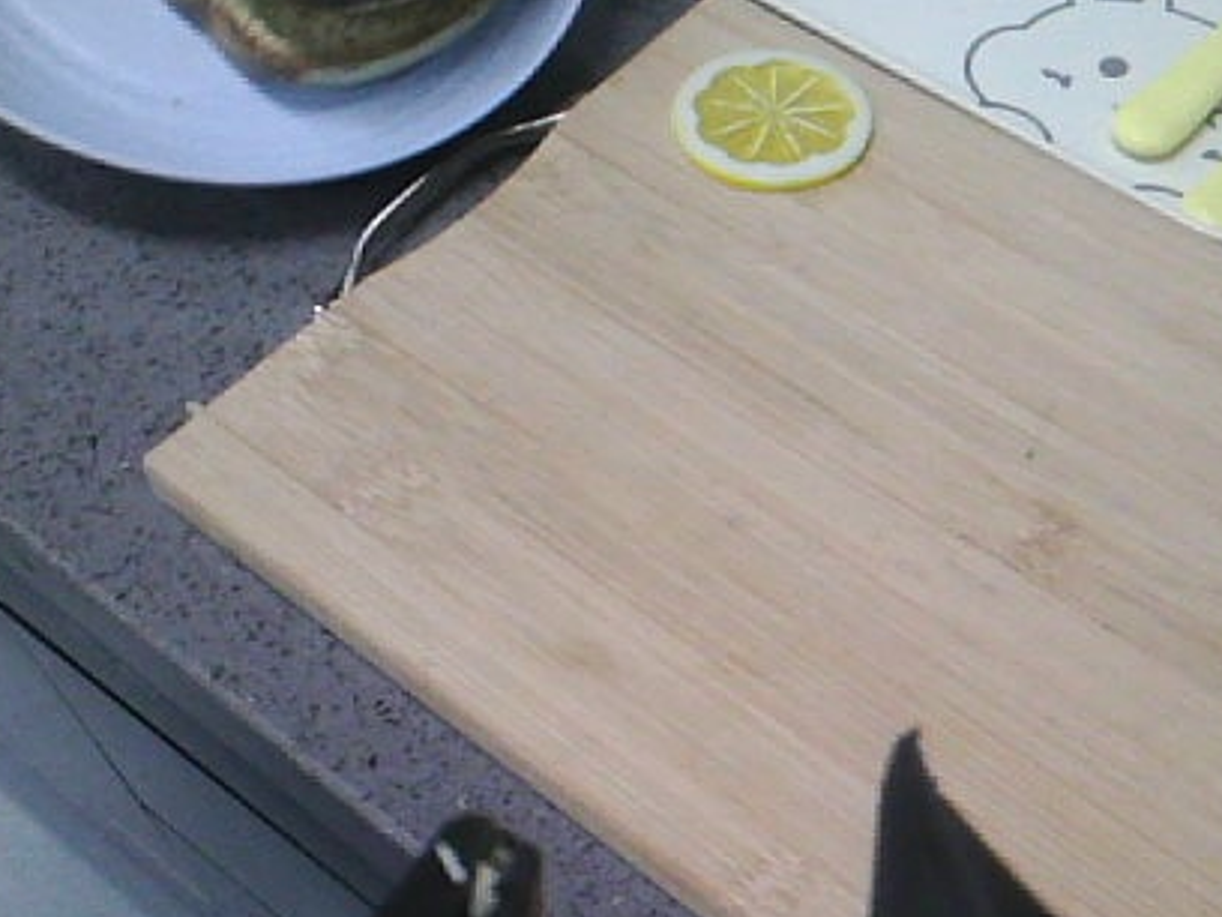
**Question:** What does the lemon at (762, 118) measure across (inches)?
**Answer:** 2.3 in

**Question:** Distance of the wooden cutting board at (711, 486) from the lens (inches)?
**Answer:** 14.3 in

